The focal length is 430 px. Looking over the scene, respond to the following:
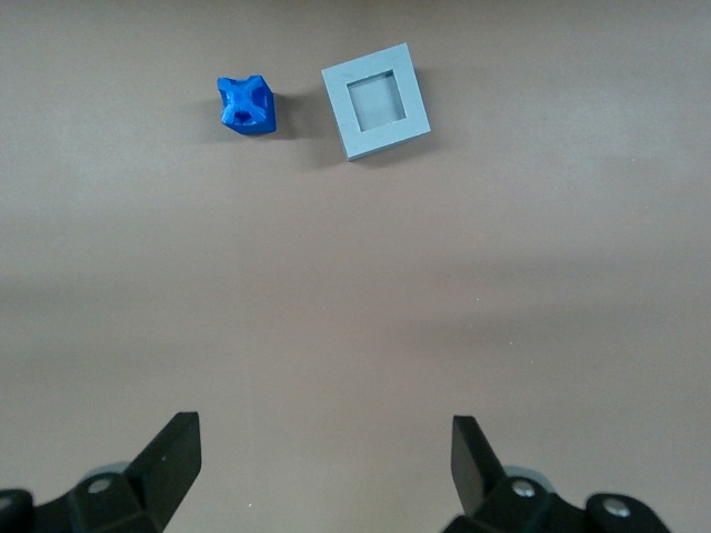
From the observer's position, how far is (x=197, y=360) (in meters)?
0.545

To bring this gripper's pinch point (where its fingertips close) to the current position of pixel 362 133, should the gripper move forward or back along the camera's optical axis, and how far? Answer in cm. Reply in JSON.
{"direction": "forward", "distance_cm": 28.6}

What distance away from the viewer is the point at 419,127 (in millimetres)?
443

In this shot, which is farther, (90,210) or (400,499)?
(400,499)

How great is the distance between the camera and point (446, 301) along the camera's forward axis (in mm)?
549

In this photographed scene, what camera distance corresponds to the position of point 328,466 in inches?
22.48

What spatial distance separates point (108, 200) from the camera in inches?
20.10

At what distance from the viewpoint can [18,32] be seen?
470 millimetres

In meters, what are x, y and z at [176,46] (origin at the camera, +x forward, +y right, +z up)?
(0.482, -0.210, 0.252)

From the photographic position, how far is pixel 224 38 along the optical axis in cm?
48.4

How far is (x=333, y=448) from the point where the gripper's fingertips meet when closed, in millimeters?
452

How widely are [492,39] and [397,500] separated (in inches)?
23.82

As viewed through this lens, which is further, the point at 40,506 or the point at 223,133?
the point at 223,133

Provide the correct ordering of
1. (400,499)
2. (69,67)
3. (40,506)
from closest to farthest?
(40,506)
(69,67)
(400,499)

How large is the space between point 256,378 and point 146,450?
1.486ft

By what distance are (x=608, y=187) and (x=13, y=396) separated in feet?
2.629

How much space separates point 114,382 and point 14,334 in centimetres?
13.4

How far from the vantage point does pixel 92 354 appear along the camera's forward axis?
1.765 ft

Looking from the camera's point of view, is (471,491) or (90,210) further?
(90,210)

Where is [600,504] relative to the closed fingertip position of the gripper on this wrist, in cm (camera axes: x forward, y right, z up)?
(-6.4, 6.1, 0.2)

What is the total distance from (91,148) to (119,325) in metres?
0.217

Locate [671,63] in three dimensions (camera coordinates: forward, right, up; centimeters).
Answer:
(51.6, 37.8, 24.8)

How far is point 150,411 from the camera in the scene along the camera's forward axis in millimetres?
552

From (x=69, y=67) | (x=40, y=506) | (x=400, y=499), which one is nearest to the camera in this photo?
(x=40, y=506)

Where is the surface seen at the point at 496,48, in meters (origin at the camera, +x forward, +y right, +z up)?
(0.505, 0.161, 0.260)

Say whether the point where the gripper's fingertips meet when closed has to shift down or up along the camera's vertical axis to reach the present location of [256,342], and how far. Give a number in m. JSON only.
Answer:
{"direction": "down", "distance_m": 0.043}

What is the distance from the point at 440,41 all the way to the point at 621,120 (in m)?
0.245
